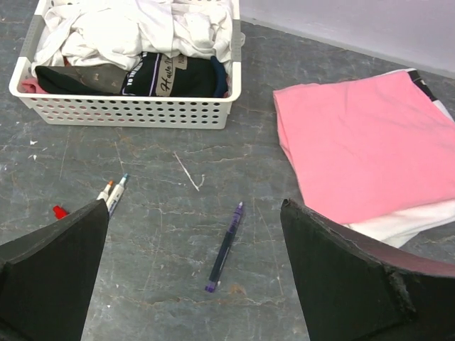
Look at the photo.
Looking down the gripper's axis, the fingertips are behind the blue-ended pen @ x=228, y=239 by 9.7cm.
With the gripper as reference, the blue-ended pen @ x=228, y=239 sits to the right.
